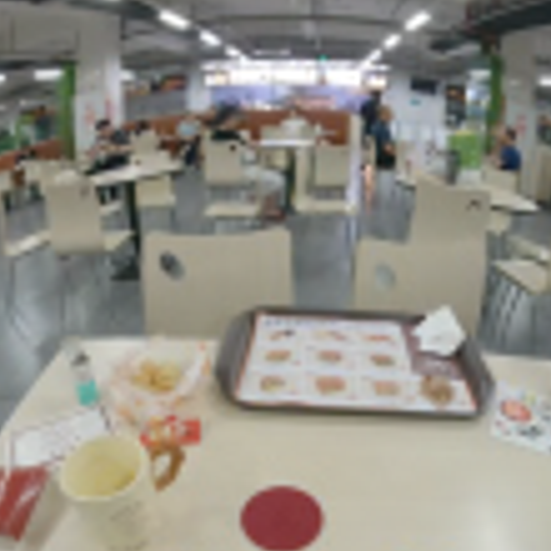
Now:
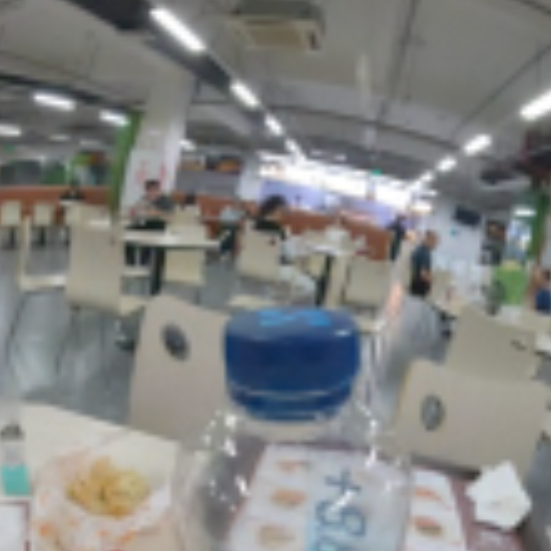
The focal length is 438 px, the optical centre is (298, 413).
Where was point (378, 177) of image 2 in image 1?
[326, 63]
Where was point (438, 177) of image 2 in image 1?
[386, 54]
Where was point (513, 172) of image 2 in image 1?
[461, 40]
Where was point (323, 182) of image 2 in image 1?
[272, 77]
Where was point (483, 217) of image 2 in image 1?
[441, 83]
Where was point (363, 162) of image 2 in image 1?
[308, 52]
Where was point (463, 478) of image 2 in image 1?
[410, 323]
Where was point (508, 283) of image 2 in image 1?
[463, 149]
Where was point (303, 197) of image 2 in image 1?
[254, 95]
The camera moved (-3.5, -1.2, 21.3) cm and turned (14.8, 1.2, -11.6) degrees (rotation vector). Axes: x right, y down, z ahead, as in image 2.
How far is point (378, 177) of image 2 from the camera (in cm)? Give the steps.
Match in image 1: (326, 63)
Lens distortion: too large to triangulate
Estimated depth ≈ 661.1 cm
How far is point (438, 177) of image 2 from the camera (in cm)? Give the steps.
Match in image 1: (386, 54)
Lens distortion: too large to triangulate
Estimated depth ≈ 646.6 cm
